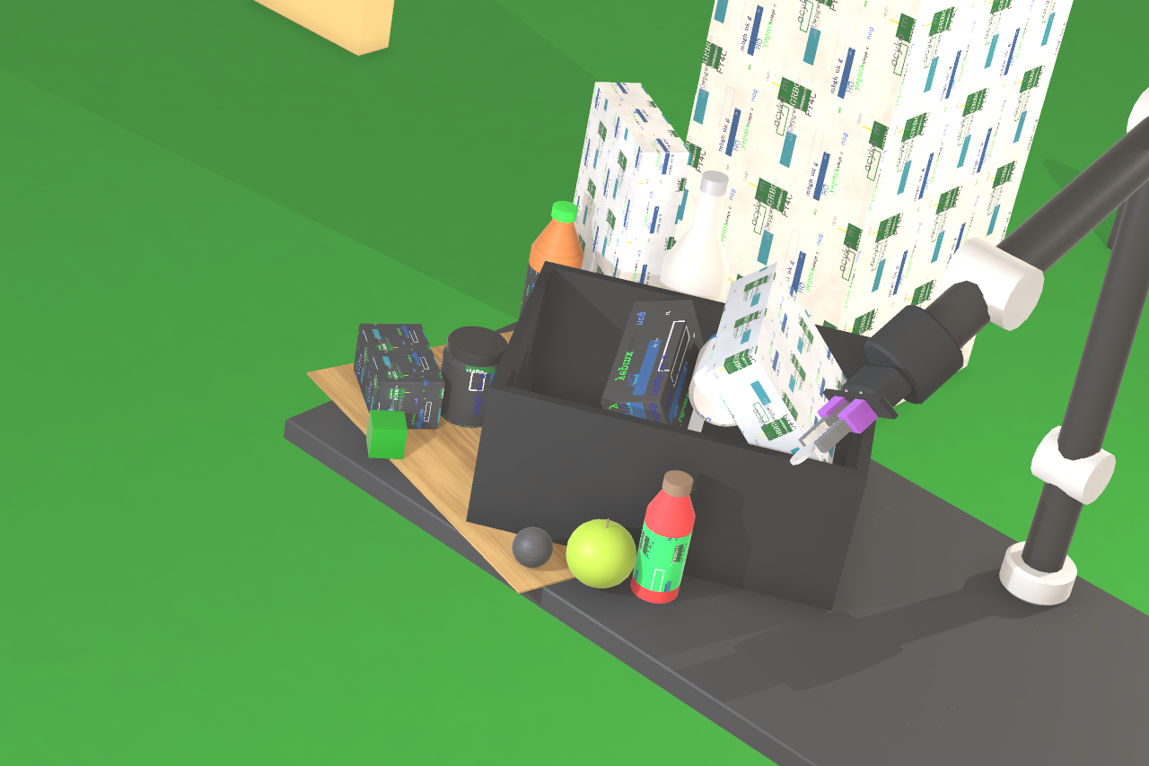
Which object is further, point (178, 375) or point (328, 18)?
point (328, 18)

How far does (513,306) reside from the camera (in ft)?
15.356

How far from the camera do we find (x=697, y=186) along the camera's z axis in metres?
4.338

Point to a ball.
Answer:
(532, 547)

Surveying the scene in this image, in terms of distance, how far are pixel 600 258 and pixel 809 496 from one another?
492 millimetres

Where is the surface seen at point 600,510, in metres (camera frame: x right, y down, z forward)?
(0.027, 0.135, 2.480)

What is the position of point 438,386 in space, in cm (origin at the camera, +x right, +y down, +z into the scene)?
(-15.2, 0.4, 263.3)

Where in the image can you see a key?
[805,451]

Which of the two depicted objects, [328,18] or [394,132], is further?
[328,18]

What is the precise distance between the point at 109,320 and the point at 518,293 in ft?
2.723

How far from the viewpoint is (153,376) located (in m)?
4.246

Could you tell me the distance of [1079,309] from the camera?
5072 millimetres

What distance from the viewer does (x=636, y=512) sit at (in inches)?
97.35

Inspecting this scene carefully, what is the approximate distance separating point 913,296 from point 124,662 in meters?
1.677

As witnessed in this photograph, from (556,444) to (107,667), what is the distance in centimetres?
133.2

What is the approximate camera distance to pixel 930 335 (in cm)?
202.9

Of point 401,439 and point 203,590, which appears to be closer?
point 401,439

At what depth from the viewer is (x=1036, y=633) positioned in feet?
8.258

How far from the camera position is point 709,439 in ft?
7.922
